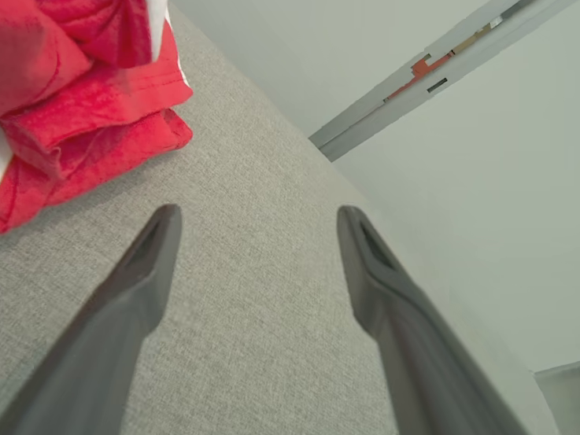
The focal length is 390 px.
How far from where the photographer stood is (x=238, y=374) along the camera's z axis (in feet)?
0.679

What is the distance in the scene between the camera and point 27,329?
14.1cm

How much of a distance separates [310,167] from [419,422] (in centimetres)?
33.2

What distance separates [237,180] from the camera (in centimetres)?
27.7

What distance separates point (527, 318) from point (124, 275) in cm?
114.7

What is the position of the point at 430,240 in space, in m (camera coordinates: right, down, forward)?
(0.308, 0.048, 0.880)

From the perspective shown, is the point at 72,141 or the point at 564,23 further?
the point at 564,23

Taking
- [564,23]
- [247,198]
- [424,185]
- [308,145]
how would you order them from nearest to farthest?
[247,198], [308,145], [564,23], [424,185]

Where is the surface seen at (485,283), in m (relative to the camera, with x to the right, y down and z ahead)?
(0.457, 0.153, 0.947)

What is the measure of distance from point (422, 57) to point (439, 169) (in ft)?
0.735

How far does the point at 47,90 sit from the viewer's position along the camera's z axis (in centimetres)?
11.5

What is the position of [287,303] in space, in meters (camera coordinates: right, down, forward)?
(-0.001, 0.057, 0.260)

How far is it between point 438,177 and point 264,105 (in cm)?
50.9

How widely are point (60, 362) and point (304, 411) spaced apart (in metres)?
0.198

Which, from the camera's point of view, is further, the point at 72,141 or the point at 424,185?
the point at 424,185

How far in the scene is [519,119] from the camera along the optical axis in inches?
27.24

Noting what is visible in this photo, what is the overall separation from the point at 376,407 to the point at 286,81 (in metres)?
0.551

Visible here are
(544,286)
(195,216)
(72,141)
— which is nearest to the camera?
(72,141)

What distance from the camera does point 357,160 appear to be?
77.0 cm

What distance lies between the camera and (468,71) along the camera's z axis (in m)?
0.647

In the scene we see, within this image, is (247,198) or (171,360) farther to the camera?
(247,198)

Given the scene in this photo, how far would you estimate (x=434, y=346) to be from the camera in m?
0.070

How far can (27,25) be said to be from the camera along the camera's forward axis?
0.281 ft
